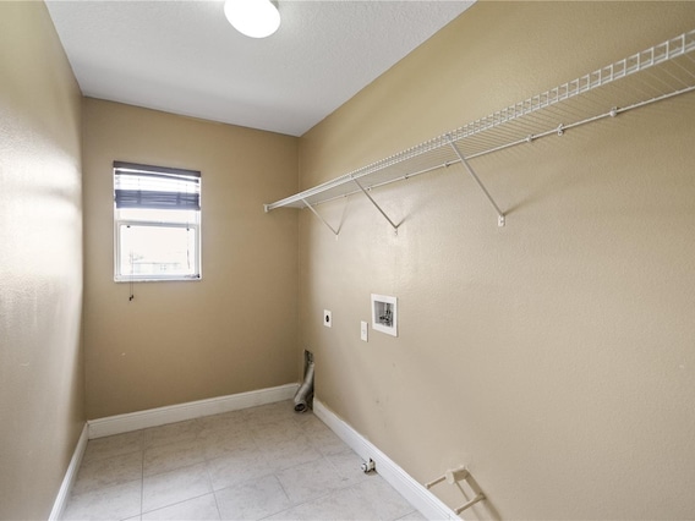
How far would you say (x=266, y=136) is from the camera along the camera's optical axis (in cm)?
347

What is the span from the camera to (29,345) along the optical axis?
154 centimetres

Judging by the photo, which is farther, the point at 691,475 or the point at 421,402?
the point at 421,402

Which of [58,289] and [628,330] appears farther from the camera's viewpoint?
[58,289]

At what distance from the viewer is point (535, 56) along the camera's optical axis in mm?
1402

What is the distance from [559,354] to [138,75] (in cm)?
291

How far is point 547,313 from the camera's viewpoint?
4.49 ft

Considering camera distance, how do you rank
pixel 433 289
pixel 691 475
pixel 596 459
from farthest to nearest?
pixel 433 289, pixel 596 459, pixel 691 475

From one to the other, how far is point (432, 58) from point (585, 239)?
1272 mm

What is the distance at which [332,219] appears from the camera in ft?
9.78

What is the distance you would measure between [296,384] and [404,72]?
2.89m

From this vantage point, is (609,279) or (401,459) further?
(401,459)

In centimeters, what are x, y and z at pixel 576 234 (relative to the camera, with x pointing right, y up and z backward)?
(82, 9, -127)

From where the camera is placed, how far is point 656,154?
3.46ft

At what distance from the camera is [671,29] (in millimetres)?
1024

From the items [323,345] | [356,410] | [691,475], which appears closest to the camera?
[691,475]

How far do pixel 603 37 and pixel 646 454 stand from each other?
53.3 inches

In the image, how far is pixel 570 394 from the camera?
1293mm

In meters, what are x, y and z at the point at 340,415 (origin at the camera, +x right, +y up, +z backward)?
(-0.05, -1.22, -2.87)

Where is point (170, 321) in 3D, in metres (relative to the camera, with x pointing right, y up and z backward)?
(-1.48, -0.51, -3.11)

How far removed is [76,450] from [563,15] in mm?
3539

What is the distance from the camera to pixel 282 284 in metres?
3.56

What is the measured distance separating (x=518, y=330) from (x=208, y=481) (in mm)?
2084
